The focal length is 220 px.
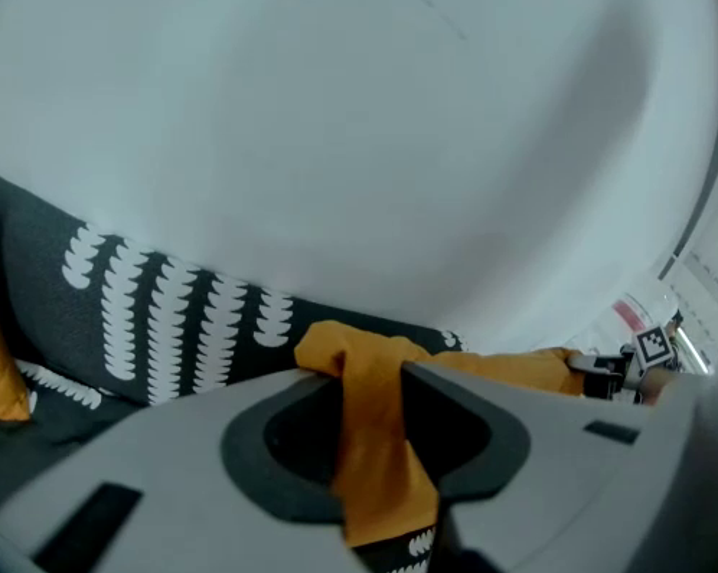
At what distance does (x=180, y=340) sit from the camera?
0.744 ft

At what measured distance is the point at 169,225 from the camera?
0.195 m

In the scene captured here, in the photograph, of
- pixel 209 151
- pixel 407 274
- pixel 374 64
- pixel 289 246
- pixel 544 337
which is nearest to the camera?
pixel 374 64

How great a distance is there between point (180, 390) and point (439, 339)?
0.474 meters

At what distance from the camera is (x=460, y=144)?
190mm

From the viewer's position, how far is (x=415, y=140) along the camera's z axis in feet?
0.597

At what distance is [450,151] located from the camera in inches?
7.67

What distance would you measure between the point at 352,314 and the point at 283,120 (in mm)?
285

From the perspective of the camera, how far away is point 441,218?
0.854 ft

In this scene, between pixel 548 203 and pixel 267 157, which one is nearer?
pixel 267 157

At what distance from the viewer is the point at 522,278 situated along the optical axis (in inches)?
16.59

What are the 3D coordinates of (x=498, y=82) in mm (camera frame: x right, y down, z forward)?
(141, -203, 139)

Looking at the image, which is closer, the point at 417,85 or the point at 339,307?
the point at 417,85

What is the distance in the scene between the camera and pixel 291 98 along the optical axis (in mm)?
138

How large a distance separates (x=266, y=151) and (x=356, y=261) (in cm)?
17.0

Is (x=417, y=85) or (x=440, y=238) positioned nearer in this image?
(x=417, y=85)

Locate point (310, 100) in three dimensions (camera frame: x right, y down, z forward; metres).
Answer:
(-0.042, -0.155, 0.142)

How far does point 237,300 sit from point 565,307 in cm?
103.1

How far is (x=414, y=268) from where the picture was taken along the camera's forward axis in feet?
1.052

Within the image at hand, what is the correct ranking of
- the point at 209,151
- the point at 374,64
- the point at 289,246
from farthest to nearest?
the point at 289,246, the point at 209,151, the point at 374,64

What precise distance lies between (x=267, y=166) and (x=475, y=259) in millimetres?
332

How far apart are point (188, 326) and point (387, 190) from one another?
28.0 centimetres

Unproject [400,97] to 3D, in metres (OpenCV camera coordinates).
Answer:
(0.036, -0.168, 0.149)
